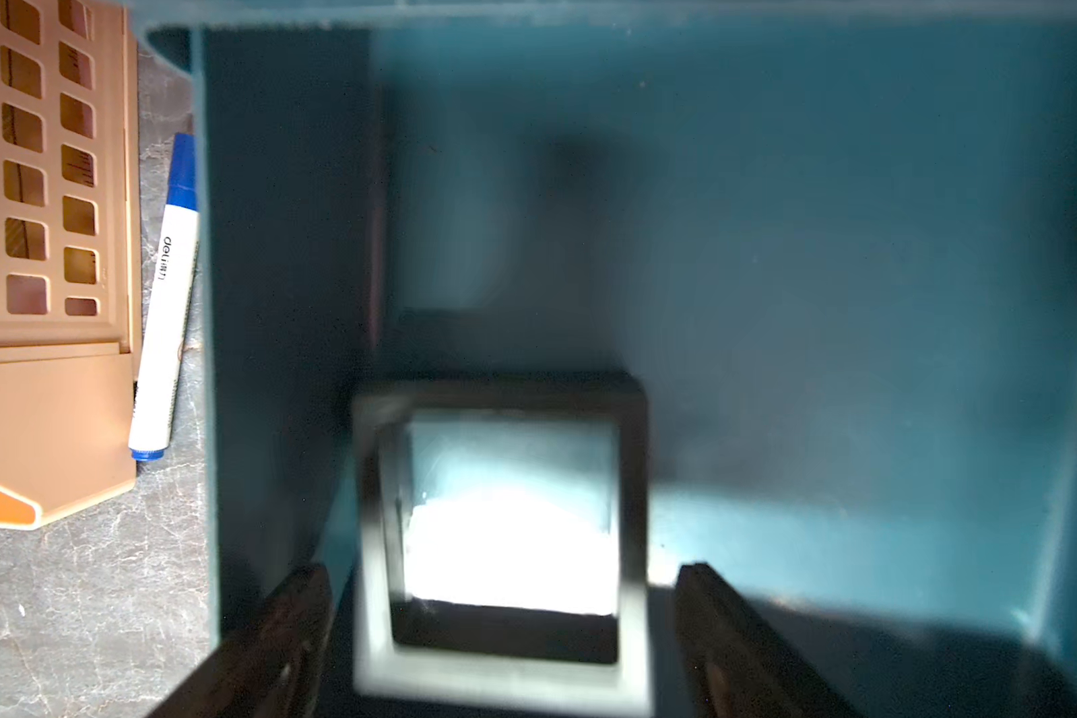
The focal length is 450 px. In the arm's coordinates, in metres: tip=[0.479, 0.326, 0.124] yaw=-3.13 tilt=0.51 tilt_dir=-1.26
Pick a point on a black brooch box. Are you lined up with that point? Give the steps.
Black brooch box: pixel (500, 541)
Going straight down, the gripper lands at: (516, 533)
Error right in the image ≈ -0.004 m
Error up in the image ≈ -0.002 m
Image right, in the arm's axes = (cos(yaw), sin(yaw)) = (cos(-3.13), sin(-3.13)) = (-1.000, -0.012)
Image up, in the arm's axes = (-sin(yaw), cos(yaw)) = (0.012, -1.000)
Move = error right × image right + error up × image up = -0.004 × (-1.000, -0.012) + (-0.002) × (0.012, -1.000) = (0.004, 0.002) m
Target = tip + move = (0.479, 0.326) + (0.004, 0.002) = (0.483, 0.328) m
Length of the move = √(0.004² + 0.002²) = 0.004 m
Lined up (within 0.02 m)? 0.004 < 0.02, so yes
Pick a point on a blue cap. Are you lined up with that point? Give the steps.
Blue cap: pixel (183, 174)
Going straight down, the gripper lands at: (516, 533)
Error right in the image ≈ -0.162 m
Error up in the image ≈ 0.123 m
Image right, in the arm's axes = (cos(yaw), sin(yaw)) = (cos(-3.13), sin(-3.13)) = (-1.000, -0.012)
Image up, in the arm's axes = (-sin(yaw), cos(yaw)) = (0.012, -1.000)
Move = error right × image right + error up × image up = -0.162 × (-1.000, -0.012) + 0.123 × (0.012, -1.000) = (0.163, -0.121) m
Target = tip + move = (0.479, 0.326) + (0.163, -0.121) = (0.642, 0.205) m
Length of the move = √(0.163² + (-0.121)²) = 0.203 m
Lined up (within 0.02 m)? 0.203 ≥ 0.02, so no
